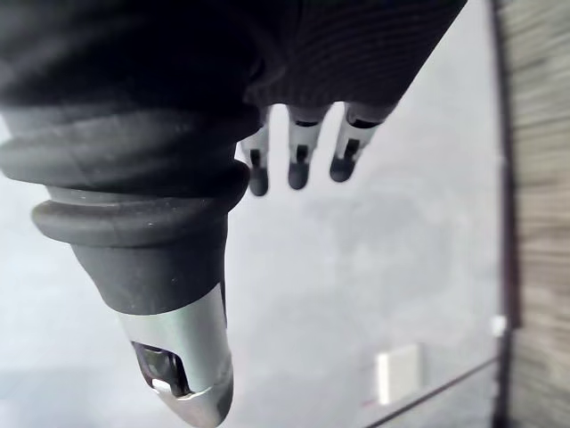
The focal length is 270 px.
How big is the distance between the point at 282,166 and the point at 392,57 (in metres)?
0.24

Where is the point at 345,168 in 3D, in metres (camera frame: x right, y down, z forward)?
(0.039, -0.031, 0.156)

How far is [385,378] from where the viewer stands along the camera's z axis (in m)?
0.40

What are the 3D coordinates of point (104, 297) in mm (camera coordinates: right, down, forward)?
(-39, 17, 59)

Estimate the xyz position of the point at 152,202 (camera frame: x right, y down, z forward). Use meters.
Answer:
(-0.024, -0.004, 0.050)

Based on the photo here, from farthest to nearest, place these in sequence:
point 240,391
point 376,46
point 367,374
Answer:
point 367,374, point 240,391, point 376,46

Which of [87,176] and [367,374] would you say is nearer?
[87,176]

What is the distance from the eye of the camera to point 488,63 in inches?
21.37

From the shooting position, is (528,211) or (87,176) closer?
(87,176)

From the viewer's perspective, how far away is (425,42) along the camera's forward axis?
0.06 m

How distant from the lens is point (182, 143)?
0.04 meters

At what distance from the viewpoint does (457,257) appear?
1.603 ft

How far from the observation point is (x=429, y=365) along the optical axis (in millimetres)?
455

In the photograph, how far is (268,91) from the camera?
0.243ft

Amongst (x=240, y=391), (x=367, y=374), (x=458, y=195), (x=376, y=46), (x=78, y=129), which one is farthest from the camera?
(x=458, y=195)

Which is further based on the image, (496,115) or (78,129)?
(496,115)

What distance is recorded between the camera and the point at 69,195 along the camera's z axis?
0.05 m

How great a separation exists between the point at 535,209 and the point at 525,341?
0.900 ft

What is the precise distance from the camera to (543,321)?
51.6 cm

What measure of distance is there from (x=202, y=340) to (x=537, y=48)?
0.77m

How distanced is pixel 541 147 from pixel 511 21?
270 millimetres

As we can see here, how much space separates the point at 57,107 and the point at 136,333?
0.165 feet
